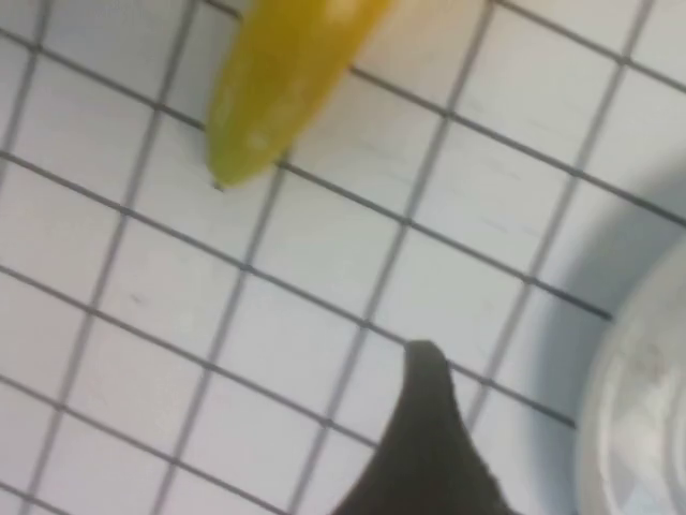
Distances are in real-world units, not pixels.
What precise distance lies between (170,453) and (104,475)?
0.030m

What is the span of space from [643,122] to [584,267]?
55mm

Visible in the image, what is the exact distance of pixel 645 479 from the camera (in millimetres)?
239

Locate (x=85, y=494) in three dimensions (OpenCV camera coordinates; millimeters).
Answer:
(-105, 91, 269)

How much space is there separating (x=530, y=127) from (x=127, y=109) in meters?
0.151

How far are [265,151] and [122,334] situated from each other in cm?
10.0

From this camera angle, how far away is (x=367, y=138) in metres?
0.243

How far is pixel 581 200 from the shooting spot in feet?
0.779

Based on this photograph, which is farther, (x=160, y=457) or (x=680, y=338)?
(x=160, y=457)

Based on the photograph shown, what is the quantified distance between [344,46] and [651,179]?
0.393 feet

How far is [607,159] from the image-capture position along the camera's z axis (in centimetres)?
23.6

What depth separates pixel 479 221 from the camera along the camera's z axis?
24.2 cm

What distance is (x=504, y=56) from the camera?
236 mm

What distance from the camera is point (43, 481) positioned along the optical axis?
270 mm

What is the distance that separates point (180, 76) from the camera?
0.247 meters

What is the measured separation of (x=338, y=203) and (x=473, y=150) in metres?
0.053

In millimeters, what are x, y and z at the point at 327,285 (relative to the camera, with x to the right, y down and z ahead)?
(-5, 6, 249)

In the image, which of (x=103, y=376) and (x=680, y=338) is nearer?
(x=680, y=338)

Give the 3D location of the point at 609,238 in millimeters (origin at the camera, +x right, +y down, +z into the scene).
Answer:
(97, -12, 237)

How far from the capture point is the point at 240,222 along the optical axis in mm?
250

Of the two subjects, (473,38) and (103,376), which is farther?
(103,376)
